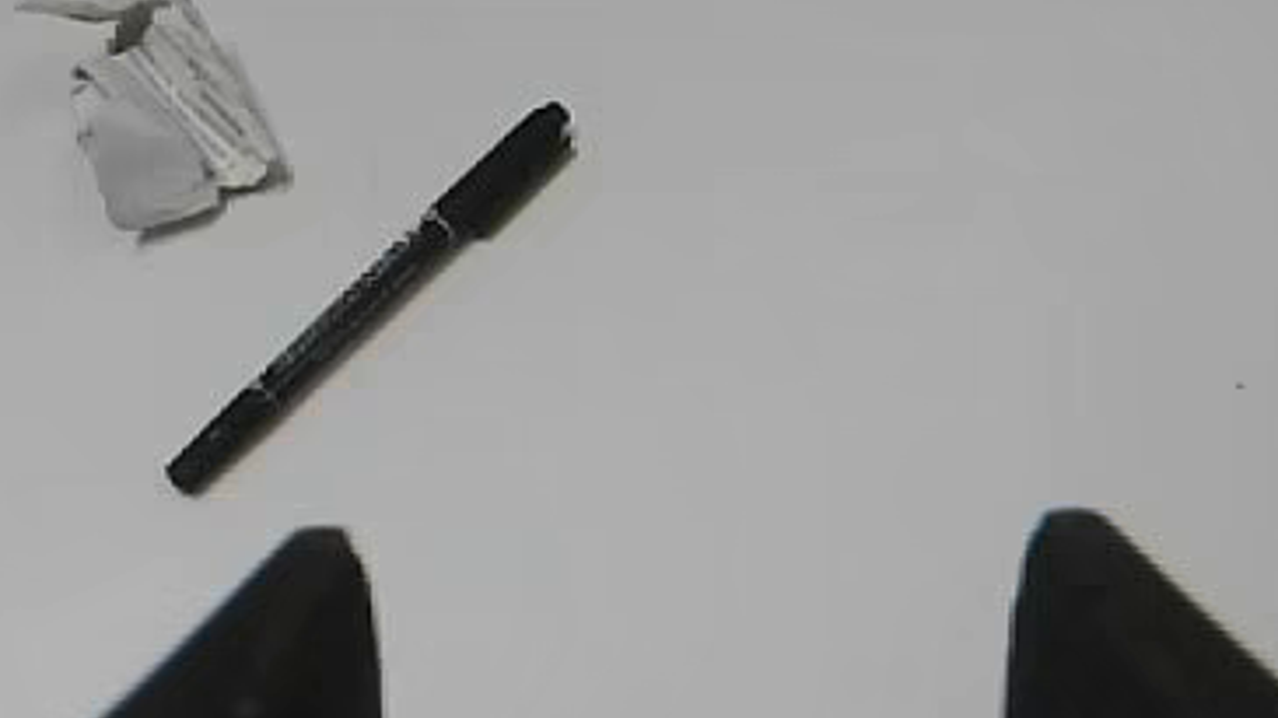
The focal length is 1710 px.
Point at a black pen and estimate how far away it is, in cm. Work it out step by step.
Pixel: (477, 204)
Edge pixels: (175, 483), (568, 120)
Span in the image = √((568 − 175)² + (483 − 120)²) = 535 px
Real span ≈ 13.4 cm
Depth = focal length × real span / span in the image = 1710 × 13.4 / 535 = 42.8 cm
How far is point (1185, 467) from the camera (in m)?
0.39
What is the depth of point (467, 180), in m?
0.43
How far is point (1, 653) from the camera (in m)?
0.36
